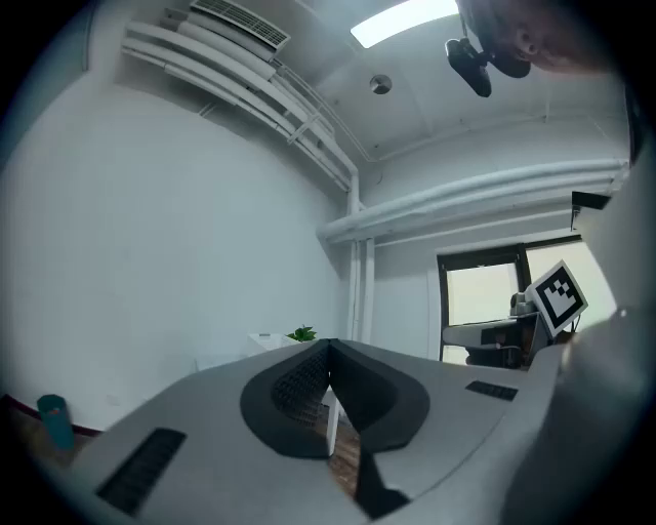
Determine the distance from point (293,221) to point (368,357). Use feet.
It comes to 5.3ft.
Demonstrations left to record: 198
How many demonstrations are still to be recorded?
198 demonstrations
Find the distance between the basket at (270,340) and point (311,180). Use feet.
approx 6.1ft
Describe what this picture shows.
A fisheye view past a grey and black gripper into a white-walled room with pipes near the ceiling, a lit ceiling panel, a window, a green plant, a teal bin and a tilted black-and-white marker, with part of a person's face at the top right.
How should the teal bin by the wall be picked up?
Grip it by the rim and keep it upright.
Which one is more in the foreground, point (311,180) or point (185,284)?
Point (185,284) is the nearer one.
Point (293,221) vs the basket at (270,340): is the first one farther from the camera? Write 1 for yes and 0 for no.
1
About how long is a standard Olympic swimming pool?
An Olympic swimming pool is 50 metres long.
